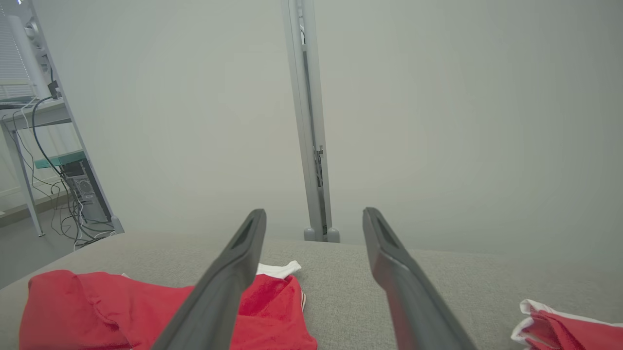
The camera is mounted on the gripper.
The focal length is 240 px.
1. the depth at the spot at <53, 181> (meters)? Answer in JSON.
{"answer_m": 2.375}
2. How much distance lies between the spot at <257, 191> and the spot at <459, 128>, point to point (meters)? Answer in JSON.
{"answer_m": 0.580}
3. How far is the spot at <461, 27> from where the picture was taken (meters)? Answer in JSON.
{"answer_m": 0.472}
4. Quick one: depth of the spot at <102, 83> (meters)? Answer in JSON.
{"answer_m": 0.816}
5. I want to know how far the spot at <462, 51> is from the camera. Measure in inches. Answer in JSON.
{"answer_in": 19.1}
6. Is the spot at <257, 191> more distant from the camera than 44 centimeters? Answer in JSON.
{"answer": true}
